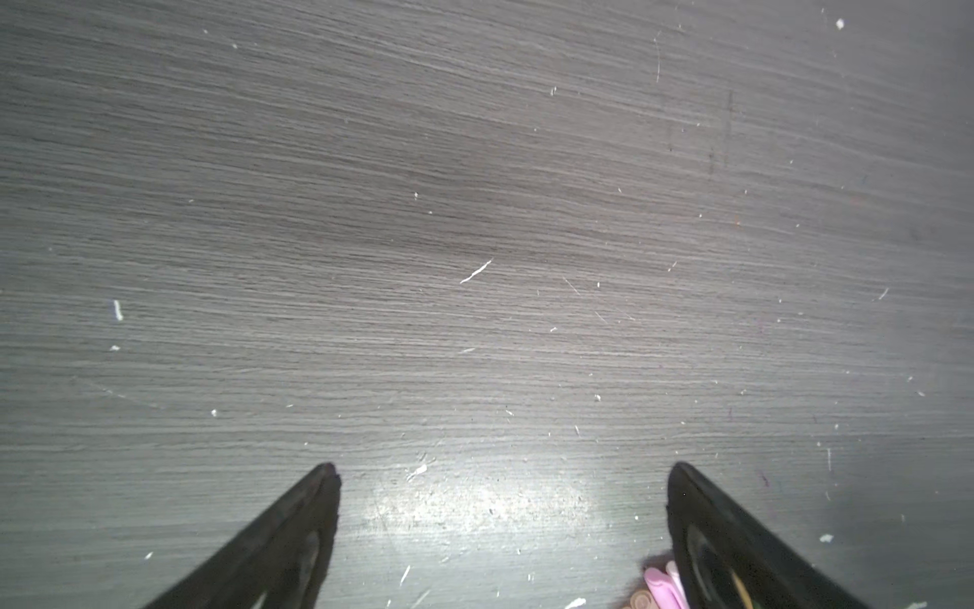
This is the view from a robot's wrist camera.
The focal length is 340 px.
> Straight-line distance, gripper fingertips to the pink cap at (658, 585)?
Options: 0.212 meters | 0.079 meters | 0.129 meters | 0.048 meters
0.212 meters
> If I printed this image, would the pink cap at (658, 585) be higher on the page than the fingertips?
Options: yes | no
no
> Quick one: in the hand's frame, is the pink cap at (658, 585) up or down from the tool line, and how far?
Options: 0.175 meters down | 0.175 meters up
0.175 meters down
